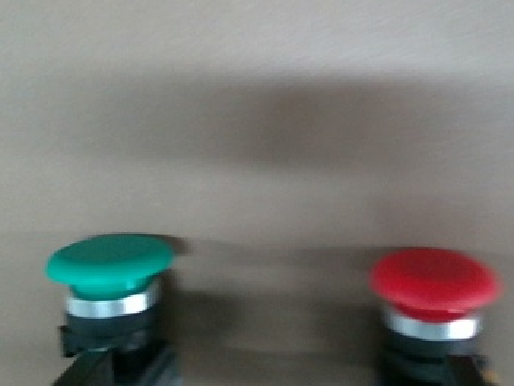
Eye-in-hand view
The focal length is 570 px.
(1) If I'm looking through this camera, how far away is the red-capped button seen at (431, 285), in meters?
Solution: Close to 0.169 meters.
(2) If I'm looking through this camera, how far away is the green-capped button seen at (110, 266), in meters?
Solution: Close to 0.172 meters.
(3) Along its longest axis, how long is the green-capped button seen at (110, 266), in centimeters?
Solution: I'd guess 3.7 centimeters.
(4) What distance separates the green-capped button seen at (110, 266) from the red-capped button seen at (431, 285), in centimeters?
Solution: approx 9.8 centimeters
